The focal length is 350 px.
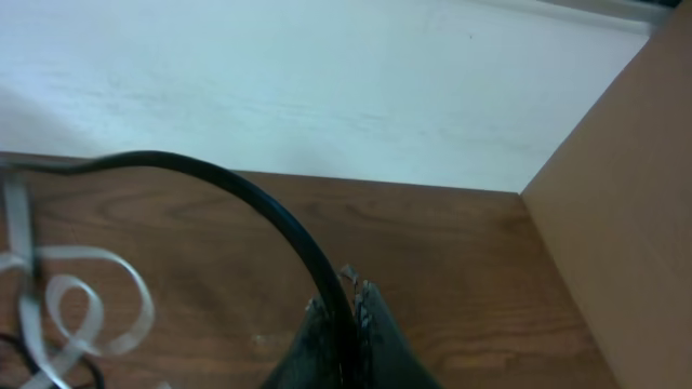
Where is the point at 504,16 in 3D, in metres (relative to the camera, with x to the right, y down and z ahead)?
(0.225, -0.245, 0.484)

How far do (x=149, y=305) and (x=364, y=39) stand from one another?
1.543ft

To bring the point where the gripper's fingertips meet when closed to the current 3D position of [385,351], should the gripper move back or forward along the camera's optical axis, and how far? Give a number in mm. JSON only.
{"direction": "back", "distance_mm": 34}

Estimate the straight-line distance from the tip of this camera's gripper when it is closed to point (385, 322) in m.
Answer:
0.027

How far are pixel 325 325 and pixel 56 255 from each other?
58.2cm

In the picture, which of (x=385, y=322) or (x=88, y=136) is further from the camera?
(x=88, y=136)

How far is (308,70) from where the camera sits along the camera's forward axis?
0.519 meters

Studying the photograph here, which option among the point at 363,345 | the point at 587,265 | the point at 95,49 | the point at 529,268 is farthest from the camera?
the point at 529,268

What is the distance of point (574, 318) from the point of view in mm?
587

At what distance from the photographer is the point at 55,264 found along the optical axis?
482mm

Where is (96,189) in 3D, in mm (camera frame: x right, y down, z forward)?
(-405, -5, 573)

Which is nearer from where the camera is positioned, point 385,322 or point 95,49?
point 385,322

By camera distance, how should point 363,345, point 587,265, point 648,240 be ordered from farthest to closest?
point 587,265 → point 648,240 → point 363,345

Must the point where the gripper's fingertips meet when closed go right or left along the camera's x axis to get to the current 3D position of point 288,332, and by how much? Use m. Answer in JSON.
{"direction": "left", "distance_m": 0.075}

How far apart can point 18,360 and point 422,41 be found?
647mm

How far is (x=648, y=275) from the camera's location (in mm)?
501

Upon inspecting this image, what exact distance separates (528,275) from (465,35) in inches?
16.77

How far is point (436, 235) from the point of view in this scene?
2.131 ft

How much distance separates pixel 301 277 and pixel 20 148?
0.521 m

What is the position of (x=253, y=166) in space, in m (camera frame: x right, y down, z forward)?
(-0.166, -0.048, 0.656)

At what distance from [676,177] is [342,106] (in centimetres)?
48.3

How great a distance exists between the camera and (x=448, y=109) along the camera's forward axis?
593mm

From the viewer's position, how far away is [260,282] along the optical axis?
524mm

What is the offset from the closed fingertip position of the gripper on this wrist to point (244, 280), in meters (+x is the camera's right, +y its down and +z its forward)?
(-0.145, 0.096, 0.426)

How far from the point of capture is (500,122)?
62.2 centimetres

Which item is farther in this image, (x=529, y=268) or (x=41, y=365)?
(x=529, y=268)

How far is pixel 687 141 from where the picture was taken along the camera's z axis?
1.538 feet
